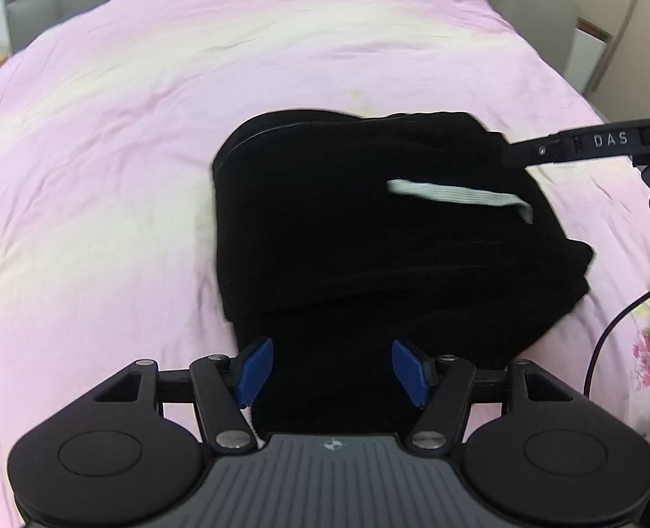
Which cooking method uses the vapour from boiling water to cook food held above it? Steaming
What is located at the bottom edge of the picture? A black and grey gripper with two blue-padded fingers is at the bottom edge.
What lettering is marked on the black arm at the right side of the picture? The letters "DAS"
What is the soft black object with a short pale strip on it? A piece of folded black fabric
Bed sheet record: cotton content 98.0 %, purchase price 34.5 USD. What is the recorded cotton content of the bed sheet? 98.0 %
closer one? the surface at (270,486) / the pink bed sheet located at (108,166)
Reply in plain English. Between the surface at (270,486) and the pink bed sheet located at (108,166), the one closer to the camera is the surface at (270,486).
